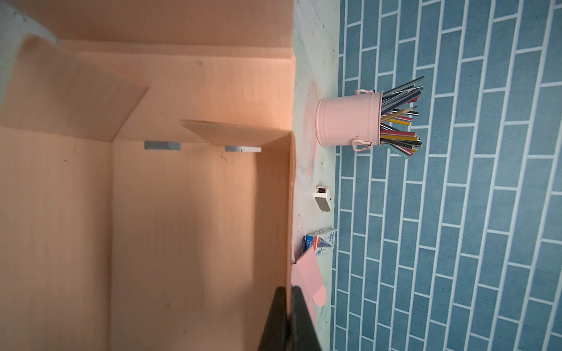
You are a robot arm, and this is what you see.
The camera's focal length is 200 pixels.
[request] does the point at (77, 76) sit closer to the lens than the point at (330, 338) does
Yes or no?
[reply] Yes
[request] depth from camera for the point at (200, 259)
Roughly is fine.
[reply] About 0.12 m
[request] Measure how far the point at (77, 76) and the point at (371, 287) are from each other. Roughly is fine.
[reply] About 0.70 m
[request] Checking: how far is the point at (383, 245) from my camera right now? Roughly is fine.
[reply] About 0.56 m
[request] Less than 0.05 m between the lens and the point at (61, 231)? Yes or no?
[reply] No
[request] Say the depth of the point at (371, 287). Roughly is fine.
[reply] About 0.60 m
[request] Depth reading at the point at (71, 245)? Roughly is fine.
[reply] About 0.10 m
